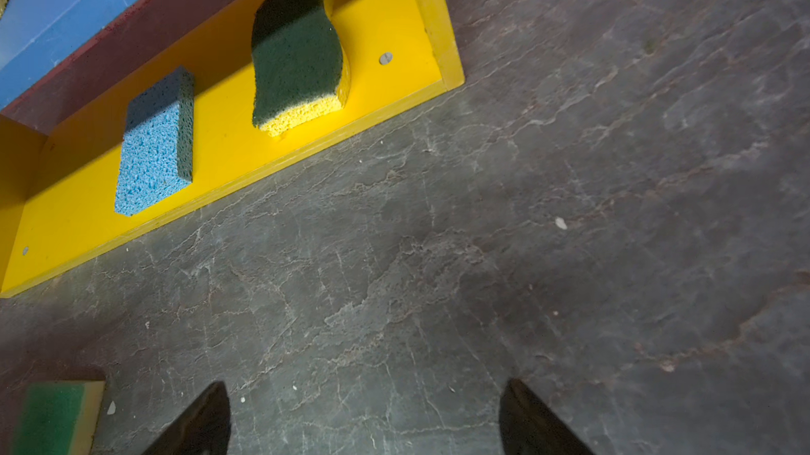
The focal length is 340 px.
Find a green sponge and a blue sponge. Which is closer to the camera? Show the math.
Green sponge: at (299, 56), depth: about 23.4 cm
Blue sponge: at (155, 156), depth: about 29.3 cm
Depths: 23.4 < 29.3
Answer: green sponge
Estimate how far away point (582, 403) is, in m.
0.143
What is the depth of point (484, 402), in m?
0.158
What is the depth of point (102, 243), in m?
0.314
